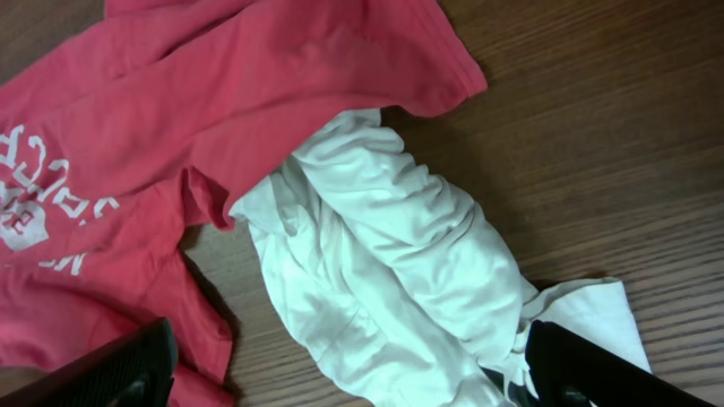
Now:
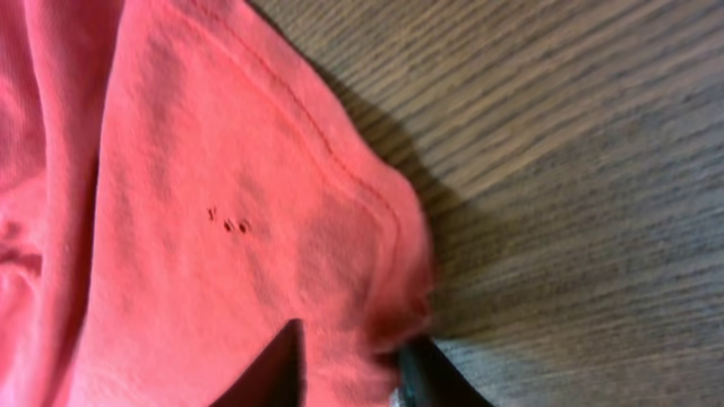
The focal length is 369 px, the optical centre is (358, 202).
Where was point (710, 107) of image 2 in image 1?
[539, 71]
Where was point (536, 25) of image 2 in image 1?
[496, 38]
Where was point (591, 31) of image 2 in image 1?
[511, 43]
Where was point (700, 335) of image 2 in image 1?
[531, 142]
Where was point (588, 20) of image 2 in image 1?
[511, 40]
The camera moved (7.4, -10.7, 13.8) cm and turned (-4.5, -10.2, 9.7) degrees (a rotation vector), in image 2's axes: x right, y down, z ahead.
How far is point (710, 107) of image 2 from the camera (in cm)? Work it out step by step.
Match in image 1: (539, 71)
Lens distortion: small
Without the rotation = (539, 71) rotated by (4.5, 10.2, -9.7) degrees = (606, -19)
Parallax in y = -19 - 107 = -126 px
Pixels from centre = -19 - 202 = -221 px
Depth = (focal length * move down - pixels from centre * move ahead) / parallax = (369 * (-10.7) - (-221) * 13.8) / (-126) = (-3948.3 - (-3049.8)) / (-126) = -898.5 / (-126) = 7.1 cm
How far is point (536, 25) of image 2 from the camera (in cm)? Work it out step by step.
Match in image 1: (496, 38)
Lens distortion: small
Without the rotation = (496, 38) rotated by (4.5, 10.2, -9.7) degrees = (548, -44)
Parallax in y = -44 - 25 = -69 px
Pixels from centre = -44 - 202 = -246 px
Depth = (focal length * move down - pixels from centre * move ahead) / parallax = (369 * (-10.7) - (-246) * 13.8) / (-69) = (-3948.3 - (-3394.8)) / (-69) = -553.5 / (-69) = 8.0 cm
